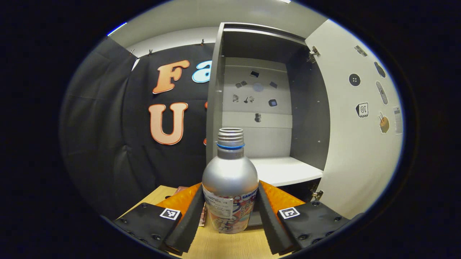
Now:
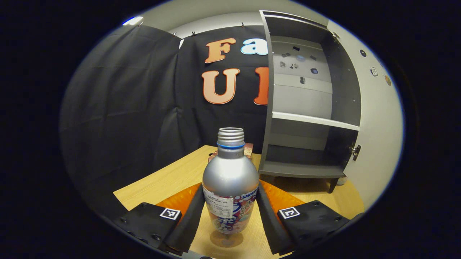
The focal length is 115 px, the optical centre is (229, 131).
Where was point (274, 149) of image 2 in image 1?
hidden
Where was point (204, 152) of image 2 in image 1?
[160, 194]
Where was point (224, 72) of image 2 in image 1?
[171, 106]
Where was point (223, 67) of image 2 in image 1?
[171, 99]
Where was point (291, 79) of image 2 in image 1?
[244, 116]
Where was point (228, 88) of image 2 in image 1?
[175, 127]
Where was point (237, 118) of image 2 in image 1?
[188, 160]
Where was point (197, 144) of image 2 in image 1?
[153, 181]
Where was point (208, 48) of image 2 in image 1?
[158, 73]
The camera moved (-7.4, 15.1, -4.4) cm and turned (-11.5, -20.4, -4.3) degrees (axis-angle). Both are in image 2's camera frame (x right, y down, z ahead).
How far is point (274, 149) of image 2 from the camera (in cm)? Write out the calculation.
Same point in image 1: hidden, so can't triangulate
Estimated depth ≈ 48.9 cm
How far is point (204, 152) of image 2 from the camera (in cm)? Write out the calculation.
Same point in image 1: (160, 194)
Lens distortion: too large to triangulate
Estimated depth ≈ 74.7 cm
